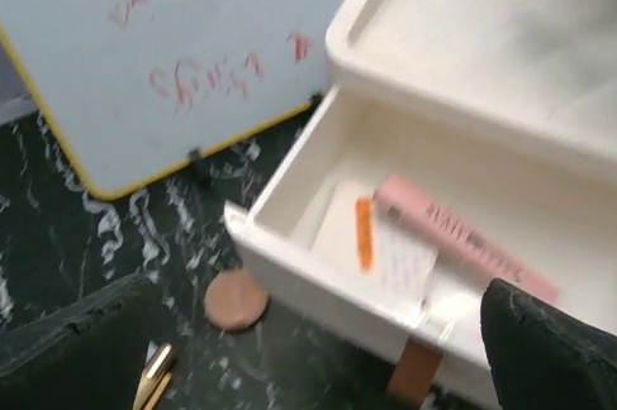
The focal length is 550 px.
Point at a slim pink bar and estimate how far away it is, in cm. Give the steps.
Pixel: (399, 199)
Edges: (380, 187), (552, 304)
Span in pixels = √((552 − 380)² + (304 − 187)²) = 208 px
True span ≈ 12.8 cm
Distance from the camera = focal length × true span ÷ span in pixels = 550 × 12.8 ÷ 208 = 33.8 cm
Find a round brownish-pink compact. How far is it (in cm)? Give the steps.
Pixel: (235, 298)
Edges: (213, 280), (255, 322)
Span in pixels = √((255 − 213)² + (322 − 280)²) = 59 px
True span ≈ 5.8 cm
Distance from the camera = focal length × true span ÷ span in pixels = 550 × 5.8 ÷ 59 = 54.1 cm
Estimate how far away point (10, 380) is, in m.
0.081
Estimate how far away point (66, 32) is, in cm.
50.6
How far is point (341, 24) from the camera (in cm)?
34.6
